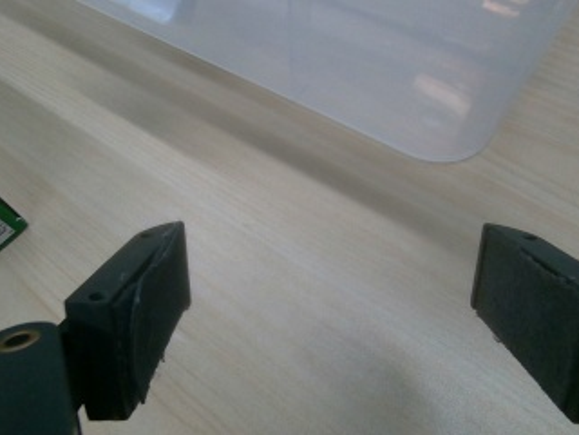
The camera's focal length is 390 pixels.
**What's the 3D distance point (x=37, y=202) to point (x=185, y=51)? In centimetres, please.**
11.7 centimeters

**How far do you reckon point (x=42, y=261) is from point (x=138, y=212)? In centimetres, please.**
4.2 centimeters

**Point (x=525, y=96) from point (x=210, y=406), distance? In centimetres, please.**
21.0 centimeters

**Is point (x=37, y=202) less than 9 centimeters from the camera? (yes/no)**
No

